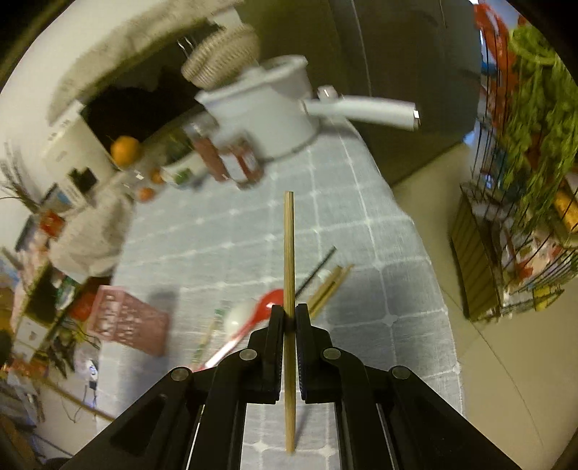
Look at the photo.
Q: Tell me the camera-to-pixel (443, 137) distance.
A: 25.6 in
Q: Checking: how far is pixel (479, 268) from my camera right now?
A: 13.5 in
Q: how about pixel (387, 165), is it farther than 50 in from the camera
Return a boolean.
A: false
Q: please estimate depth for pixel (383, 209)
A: 11.6 in
